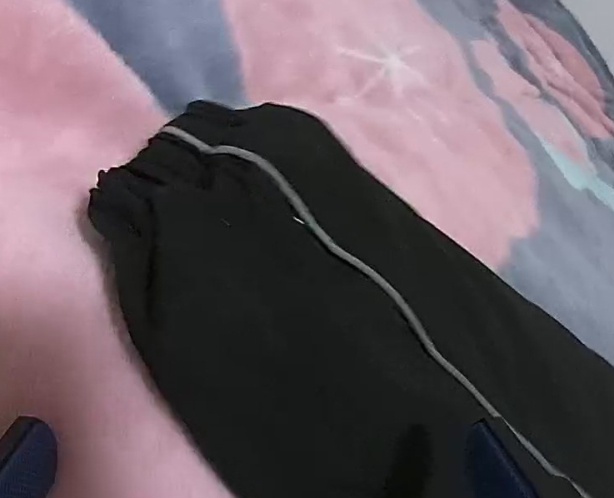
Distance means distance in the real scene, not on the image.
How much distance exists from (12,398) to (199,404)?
0.156 feet

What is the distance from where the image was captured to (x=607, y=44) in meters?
0.76

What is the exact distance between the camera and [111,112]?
0.541 ft

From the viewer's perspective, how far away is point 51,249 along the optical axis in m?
0.13

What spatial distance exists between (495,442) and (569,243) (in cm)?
30.8

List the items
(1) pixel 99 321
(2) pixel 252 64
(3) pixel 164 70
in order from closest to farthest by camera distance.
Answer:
(1) pixel 99 321 < (3) pixel 164 70 < (2) pixel 252 64

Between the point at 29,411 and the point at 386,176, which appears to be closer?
the point at 29,411

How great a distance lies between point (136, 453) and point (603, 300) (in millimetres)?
353

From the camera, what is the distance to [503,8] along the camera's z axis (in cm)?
71.6

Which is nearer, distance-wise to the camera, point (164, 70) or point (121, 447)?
point (121, 447)

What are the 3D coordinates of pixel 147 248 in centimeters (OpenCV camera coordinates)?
(-4.4, 0.0, 13.9)

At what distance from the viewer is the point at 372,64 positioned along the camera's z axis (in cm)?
31.1

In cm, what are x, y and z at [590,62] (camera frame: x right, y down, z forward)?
(49.8, -32.7, 76.1)

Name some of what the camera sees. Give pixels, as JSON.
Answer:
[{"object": "jacket sleeve", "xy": [317, 305]}]

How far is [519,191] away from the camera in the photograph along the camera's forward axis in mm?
351

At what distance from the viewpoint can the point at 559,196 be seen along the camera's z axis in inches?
15.78

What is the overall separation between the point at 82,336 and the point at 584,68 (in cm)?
88.9

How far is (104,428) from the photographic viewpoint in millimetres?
110
